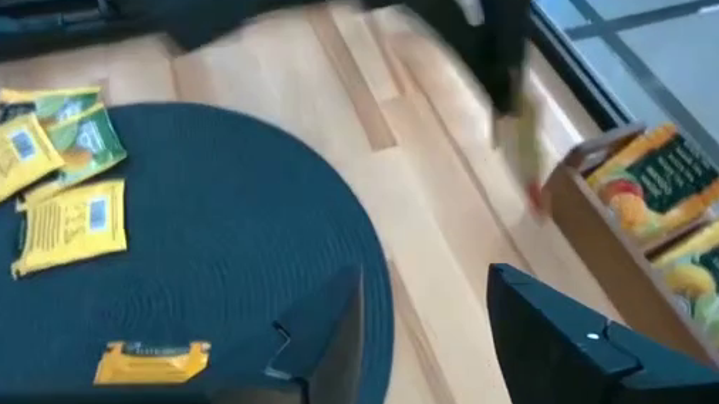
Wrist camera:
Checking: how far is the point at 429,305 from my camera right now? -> 32.7cm
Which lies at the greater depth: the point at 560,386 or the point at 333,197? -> the point at 333,197
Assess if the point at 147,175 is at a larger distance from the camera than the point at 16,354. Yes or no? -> yes
